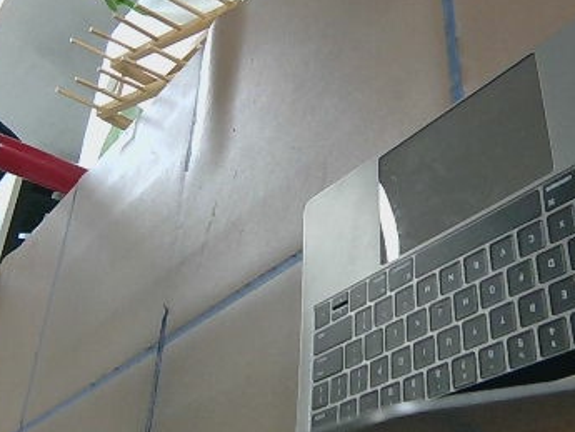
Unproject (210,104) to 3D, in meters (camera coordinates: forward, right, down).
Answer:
(0.875, -0.086, -0.126)

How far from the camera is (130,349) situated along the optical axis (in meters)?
0.808

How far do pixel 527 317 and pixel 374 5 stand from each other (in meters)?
0.350

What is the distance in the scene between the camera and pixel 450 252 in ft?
1.436

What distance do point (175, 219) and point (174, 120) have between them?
0.176 meters

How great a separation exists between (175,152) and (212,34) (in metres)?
0.157

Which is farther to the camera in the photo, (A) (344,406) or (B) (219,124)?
(B) (219,124)

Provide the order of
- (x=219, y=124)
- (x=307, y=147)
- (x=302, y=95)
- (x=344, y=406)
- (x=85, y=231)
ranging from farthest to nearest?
(x=85, y=231), (x=219, y=124), (x=302, y=95), (x=307, y=147), (x=344, y=406)

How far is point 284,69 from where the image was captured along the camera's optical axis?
743 mm

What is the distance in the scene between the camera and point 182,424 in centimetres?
65.2

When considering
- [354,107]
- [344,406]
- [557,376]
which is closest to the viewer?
[557,376]

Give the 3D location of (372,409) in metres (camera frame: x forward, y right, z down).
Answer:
(0.448, 0.050, 0.113)

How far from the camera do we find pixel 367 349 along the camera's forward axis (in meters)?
0.471

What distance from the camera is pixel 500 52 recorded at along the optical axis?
1.569 ft

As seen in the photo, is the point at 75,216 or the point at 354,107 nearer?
the point at 354,107

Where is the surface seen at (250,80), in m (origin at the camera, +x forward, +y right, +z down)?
(0.805, -0.038, -0.141)

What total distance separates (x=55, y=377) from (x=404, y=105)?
2.081ft

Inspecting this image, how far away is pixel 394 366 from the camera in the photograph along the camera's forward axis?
444 mm

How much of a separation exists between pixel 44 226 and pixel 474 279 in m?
1.049

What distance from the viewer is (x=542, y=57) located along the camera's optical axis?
43.2 centimetres

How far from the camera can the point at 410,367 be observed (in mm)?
431

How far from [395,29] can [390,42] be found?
0.012 m

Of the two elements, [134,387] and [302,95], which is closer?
[302,95]
